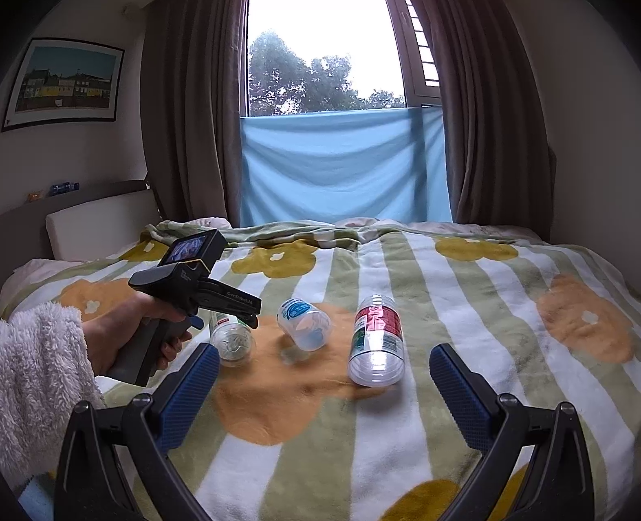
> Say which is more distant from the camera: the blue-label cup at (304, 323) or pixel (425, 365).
the blue-label cup at (304, 323)
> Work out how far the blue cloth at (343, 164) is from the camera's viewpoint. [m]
1.186 metres
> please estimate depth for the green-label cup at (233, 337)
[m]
0.314 metres
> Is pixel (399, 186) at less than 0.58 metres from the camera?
no
